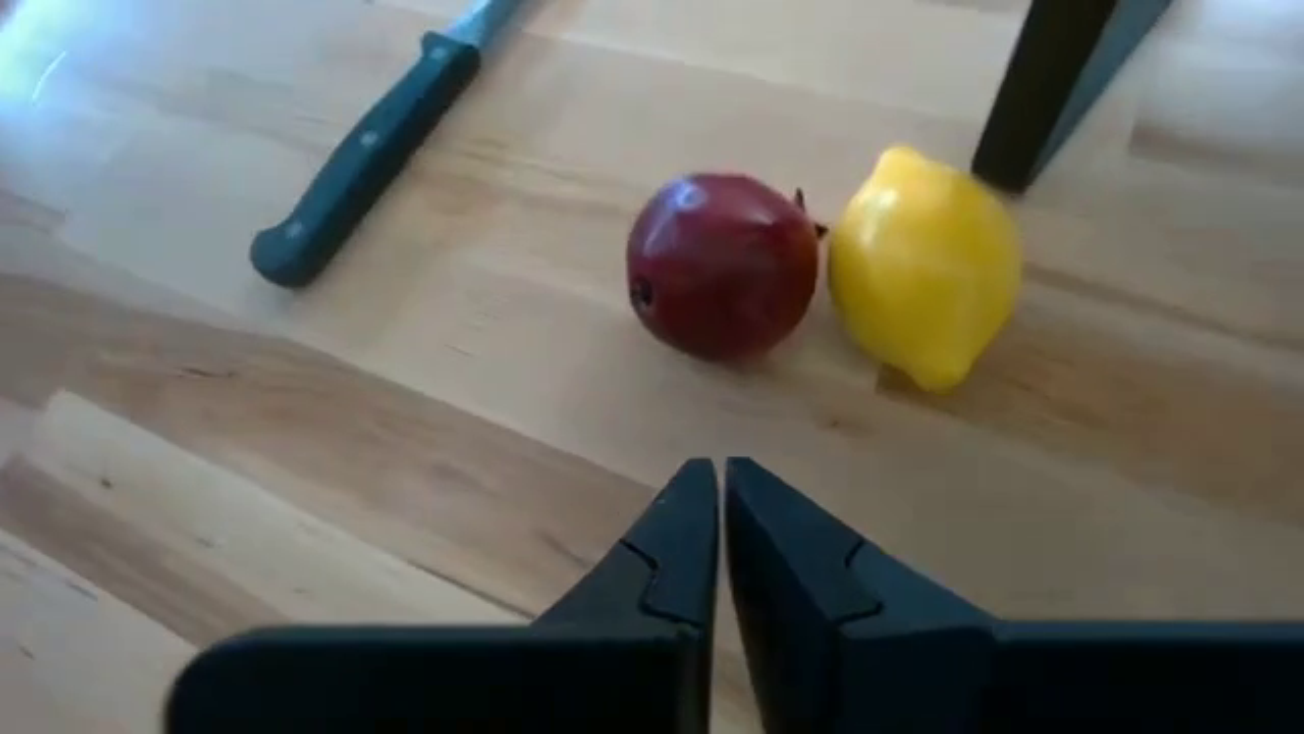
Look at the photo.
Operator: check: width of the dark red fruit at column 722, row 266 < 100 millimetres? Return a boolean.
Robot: True
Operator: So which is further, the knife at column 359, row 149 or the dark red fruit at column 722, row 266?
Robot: The knife.
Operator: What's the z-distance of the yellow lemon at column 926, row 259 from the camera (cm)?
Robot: 14.7 centimetres.
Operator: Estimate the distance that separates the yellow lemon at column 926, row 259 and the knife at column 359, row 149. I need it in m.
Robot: 0.183 metres.
